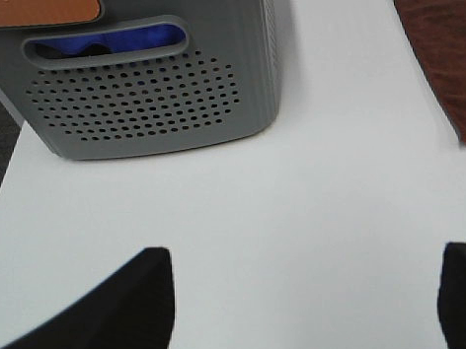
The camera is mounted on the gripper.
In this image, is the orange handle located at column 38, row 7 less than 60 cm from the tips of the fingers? Yes.
